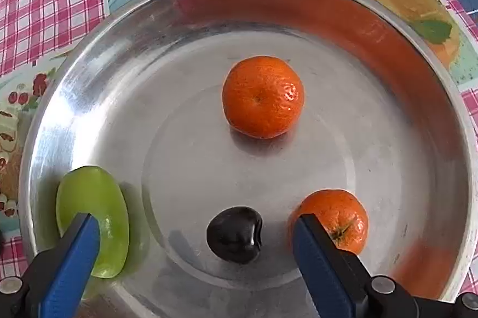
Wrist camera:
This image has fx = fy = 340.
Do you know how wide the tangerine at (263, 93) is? 3.8 centimeters.
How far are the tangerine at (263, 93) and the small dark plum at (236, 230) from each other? 6.2 centimeters.
